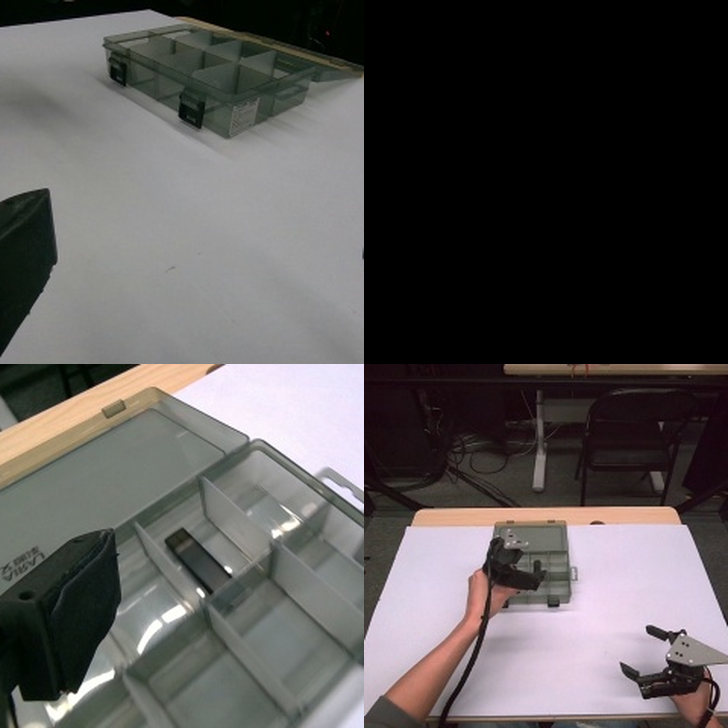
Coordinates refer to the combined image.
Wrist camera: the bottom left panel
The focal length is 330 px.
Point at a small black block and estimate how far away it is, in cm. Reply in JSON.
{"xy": [199, 563], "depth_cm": 20.3}
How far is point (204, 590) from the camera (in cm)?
19.9
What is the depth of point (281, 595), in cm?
19.8
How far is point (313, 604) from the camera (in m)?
0.18
